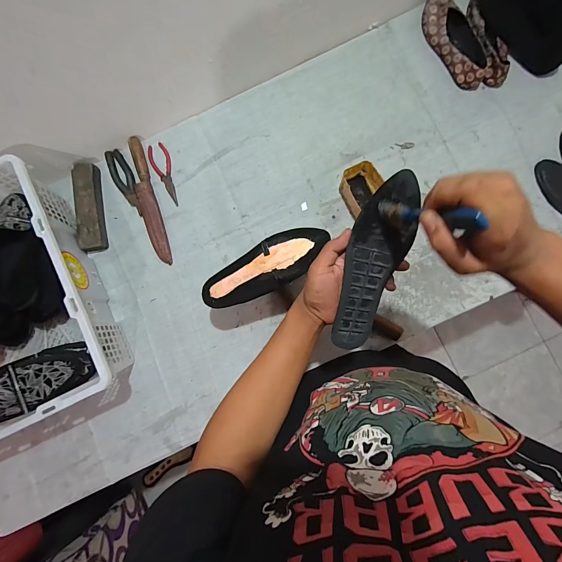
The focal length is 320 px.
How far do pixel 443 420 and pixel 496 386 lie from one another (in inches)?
56.87

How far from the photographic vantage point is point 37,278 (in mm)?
603

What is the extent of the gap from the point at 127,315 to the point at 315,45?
761 mm

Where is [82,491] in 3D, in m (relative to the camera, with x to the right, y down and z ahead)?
(-0.429, 0.455, 0.682)

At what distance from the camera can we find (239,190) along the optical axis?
0.740 meters

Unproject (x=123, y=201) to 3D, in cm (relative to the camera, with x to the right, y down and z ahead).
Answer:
(-37.3, -18.7, 74.9)

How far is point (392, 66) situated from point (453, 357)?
1.219 m

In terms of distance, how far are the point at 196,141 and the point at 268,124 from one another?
0.585 feet

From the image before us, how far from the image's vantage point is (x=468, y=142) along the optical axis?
0.726 meters

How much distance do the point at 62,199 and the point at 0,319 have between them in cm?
29.7

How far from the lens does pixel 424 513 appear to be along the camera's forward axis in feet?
0.706

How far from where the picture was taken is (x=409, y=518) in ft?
0.714

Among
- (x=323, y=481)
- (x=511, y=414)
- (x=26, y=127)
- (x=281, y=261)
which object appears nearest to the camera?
(x=323, y=481)

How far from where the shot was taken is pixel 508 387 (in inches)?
56.21

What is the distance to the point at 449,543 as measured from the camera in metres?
0.191

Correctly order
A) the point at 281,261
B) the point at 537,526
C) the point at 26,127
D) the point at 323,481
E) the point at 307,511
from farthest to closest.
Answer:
the point at 26,127 → the point at 281,261 → the point at 323,481 → the point at 307,511 → the point at 537,526

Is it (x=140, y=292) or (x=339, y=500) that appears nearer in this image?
(x=339, y=500)

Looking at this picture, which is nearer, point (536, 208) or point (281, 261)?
point (281, 261)

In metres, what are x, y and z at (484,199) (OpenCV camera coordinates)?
(0.152, -0.061, 0.235)

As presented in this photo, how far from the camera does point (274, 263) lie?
0.535 m

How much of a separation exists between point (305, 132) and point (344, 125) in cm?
9.2

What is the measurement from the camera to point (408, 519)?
21.8cm

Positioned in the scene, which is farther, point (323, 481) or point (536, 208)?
point (536, 208)
